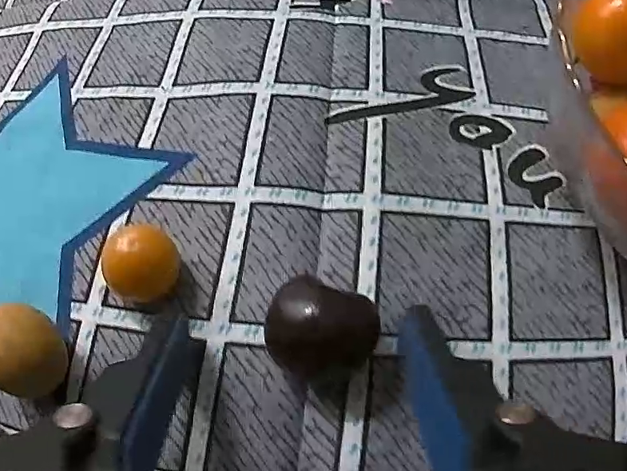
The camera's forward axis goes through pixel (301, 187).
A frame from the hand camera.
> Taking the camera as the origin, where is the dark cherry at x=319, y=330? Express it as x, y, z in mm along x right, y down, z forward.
[6, 30, 108]
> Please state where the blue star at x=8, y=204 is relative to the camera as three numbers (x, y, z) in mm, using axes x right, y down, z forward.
[-101, 2, 155]
